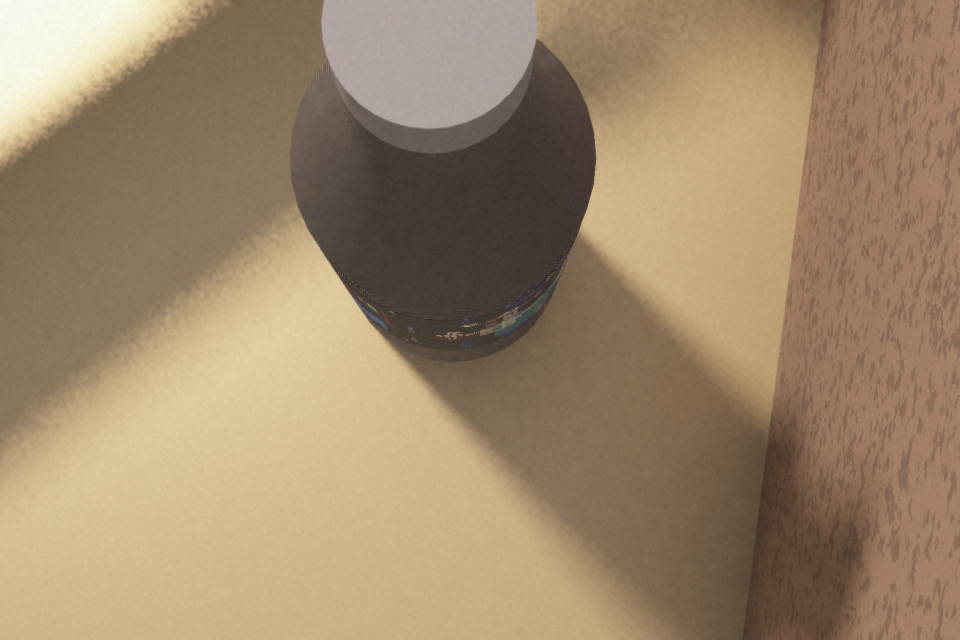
For this image, is the camera closer to pixel (449, 358) or not, when compared with the bottle at (443, 168)?
(1) Yes (2) No
2
Distance of pixel (433, 463) from the lens?
(1) 17.7 in (2) 8.3 in
1
Depth of pixel (786, 596) from the viewer?
(1) 7.5 in (2) 15.5 in
2
Estimate the distance from the camera to pixel (697, 96).
(1) 33.7 in (2) 18.2 in
2
Is the gap between the camera and pixel (334, 286) smaller than 45 in?
(1) No (2) Yes
2
Given 9 in, is pixel (839, 72) nearer the camera than that?
(1) No (2) Yes
1
I'd like the distance from the camera to pixel (425, 172).
(1) 10.1 in (2) 5.4 in
1
